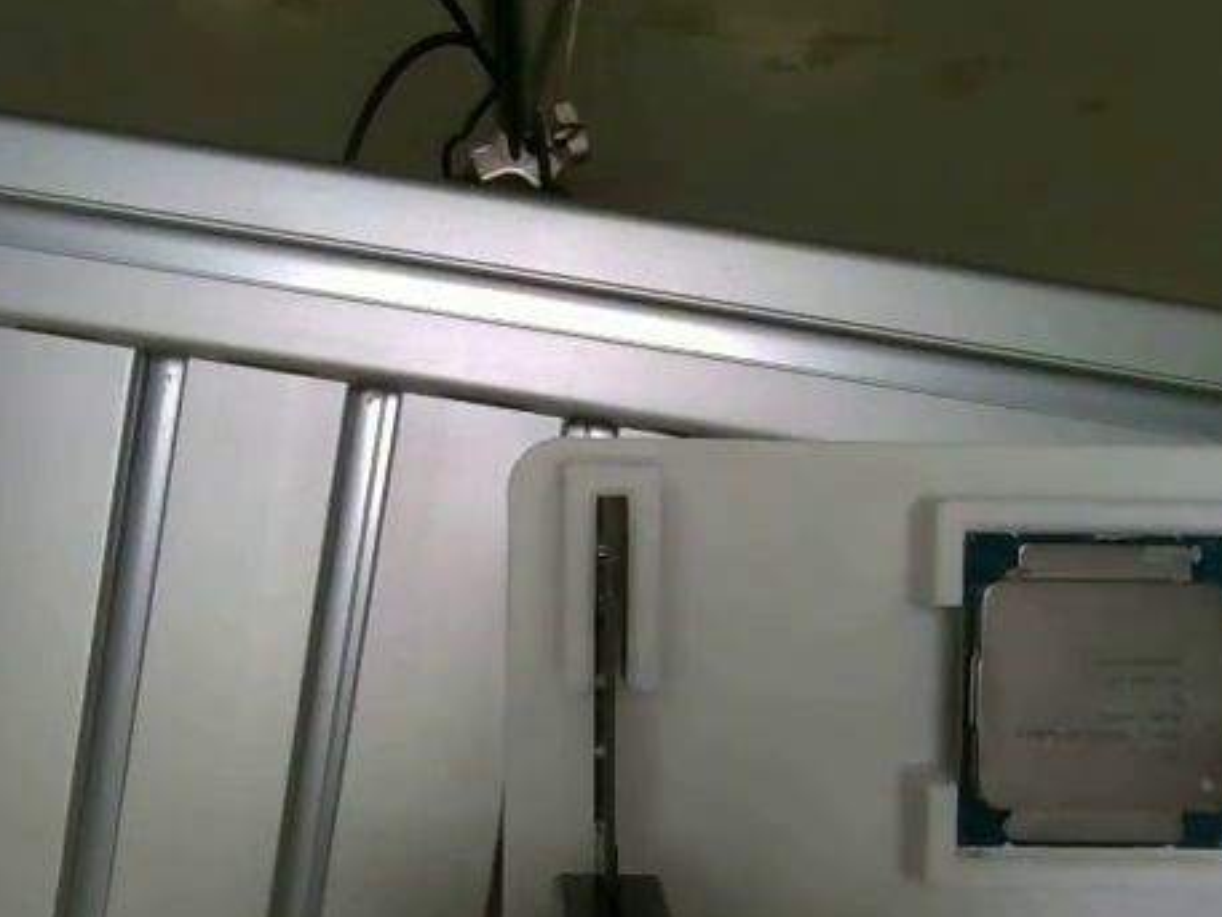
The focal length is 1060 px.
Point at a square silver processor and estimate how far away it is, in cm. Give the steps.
Location: (1103, 696)
Opposite edges: (1104, 546), (1104, 843)
Size in the image = 843 - 546 = 297 px
True size ≈ 4.9 cm
Depth = focal length * true size / size in the image = 1060 * 4.9 / 297 = 17.5 cm
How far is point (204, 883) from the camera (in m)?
0.195
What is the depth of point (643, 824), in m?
0.185
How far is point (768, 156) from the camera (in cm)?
103.7
